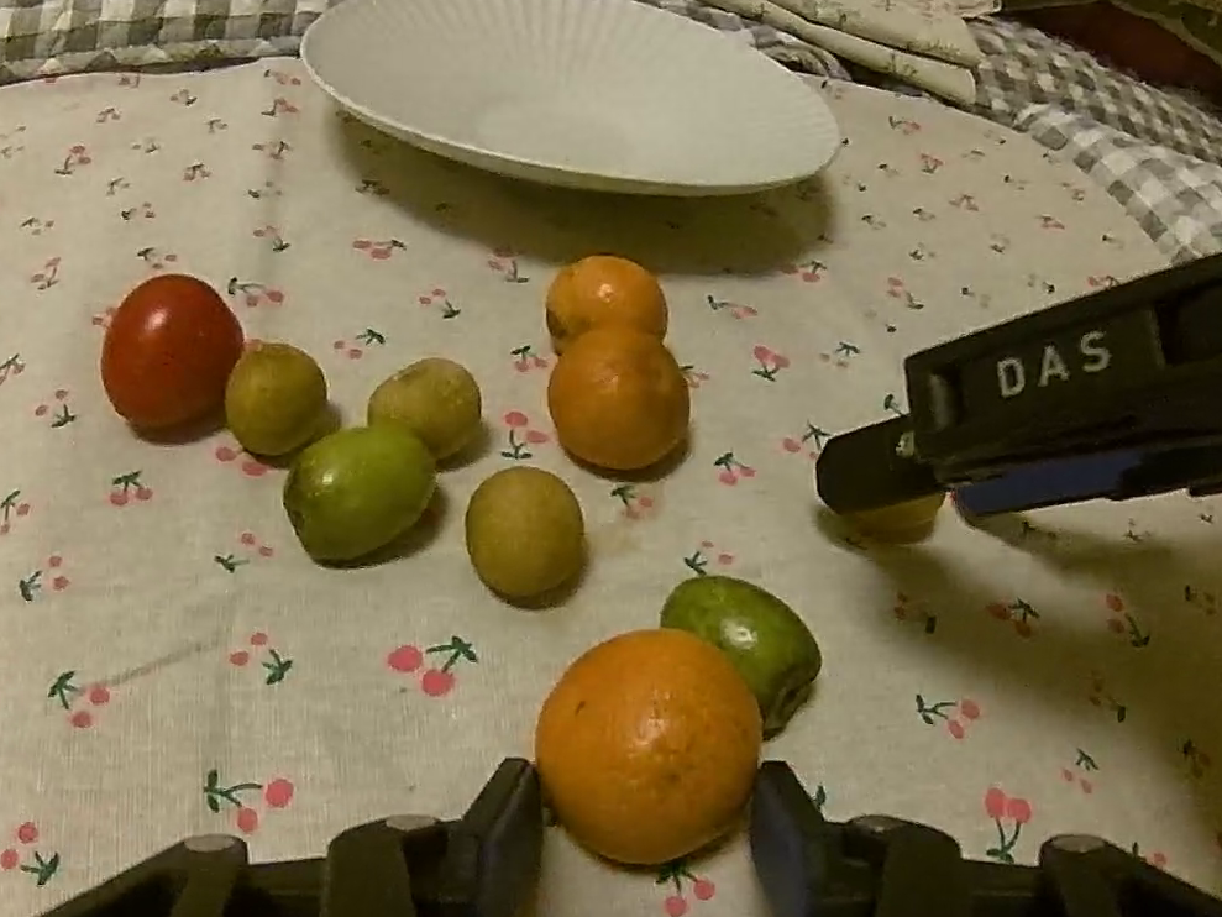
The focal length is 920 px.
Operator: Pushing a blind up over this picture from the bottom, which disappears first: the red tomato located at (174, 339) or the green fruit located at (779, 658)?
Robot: The green fruit.
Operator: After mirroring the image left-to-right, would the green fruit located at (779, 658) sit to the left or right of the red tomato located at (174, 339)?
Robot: Left.
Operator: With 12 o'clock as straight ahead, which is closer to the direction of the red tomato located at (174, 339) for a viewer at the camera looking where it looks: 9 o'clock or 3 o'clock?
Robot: 9 o'clock.
